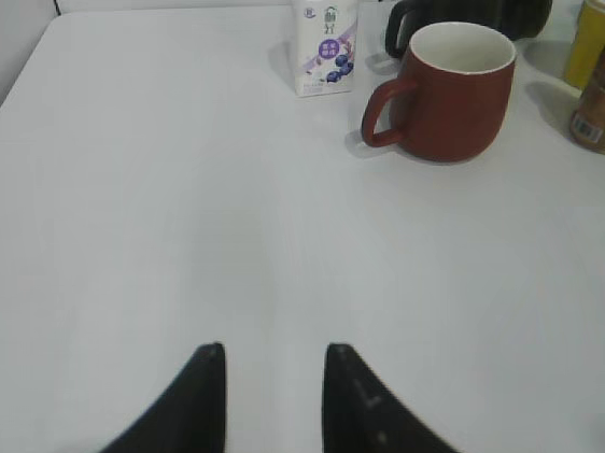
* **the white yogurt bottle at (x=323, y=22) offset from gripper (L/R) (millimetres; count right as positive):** 49
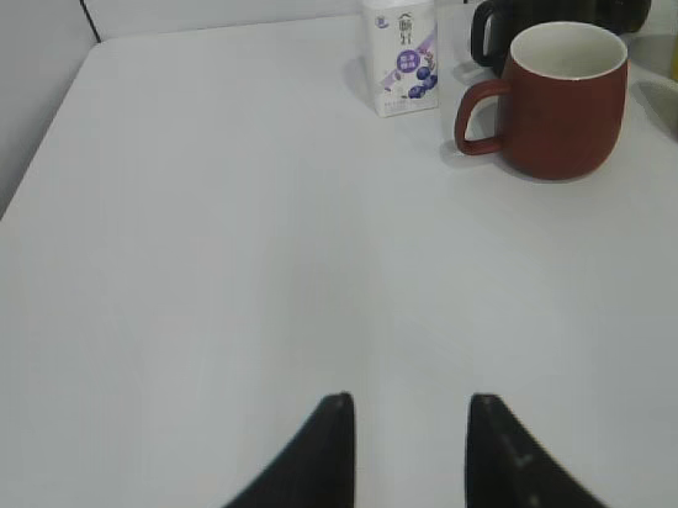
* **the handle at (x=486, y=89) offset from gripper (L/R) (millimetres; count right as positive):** 58
